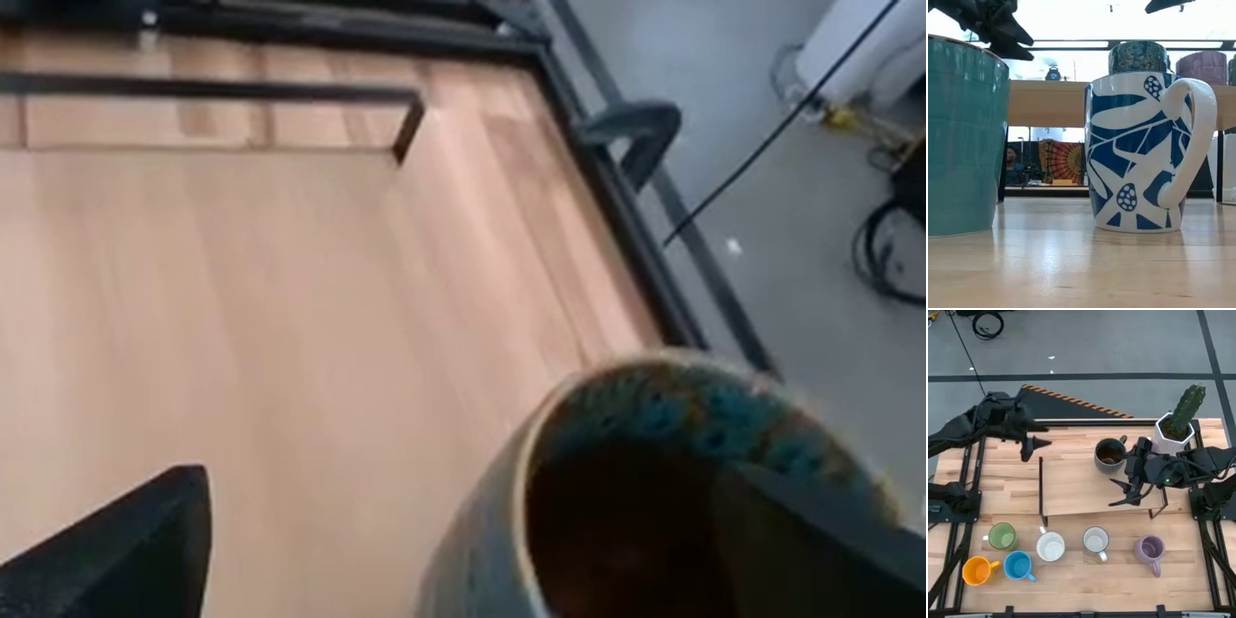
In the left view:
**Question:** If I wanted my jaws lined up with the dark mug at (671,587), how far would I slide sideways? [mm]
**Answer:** Something like 63 millimeters to the right.

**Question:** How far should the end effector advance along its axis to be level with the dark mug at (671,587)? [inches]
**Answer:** Roughly 4.0 inches.

